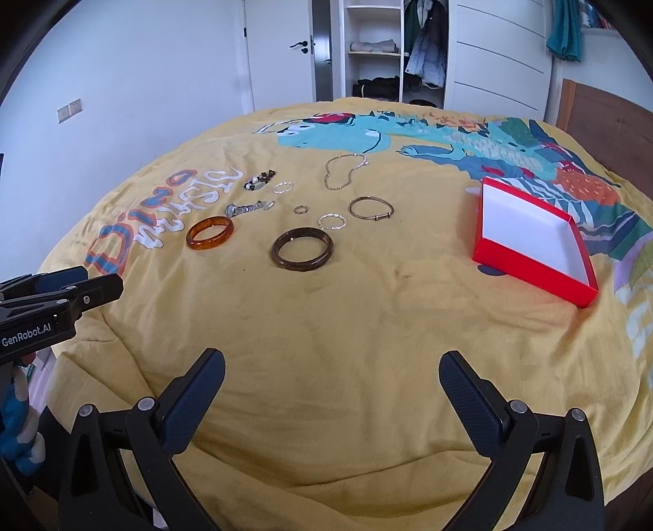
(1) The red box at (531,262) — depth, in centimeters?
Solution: around 23.4cm
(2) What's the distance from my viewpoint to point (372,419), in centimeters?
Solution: around 17.1cm
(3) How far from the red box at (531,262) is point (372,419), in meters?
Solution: around 0.253m
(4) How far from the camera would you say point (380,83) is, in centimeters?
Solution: around 132.3cm
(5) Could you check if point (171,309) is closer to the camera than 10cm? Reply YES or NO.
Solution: NO
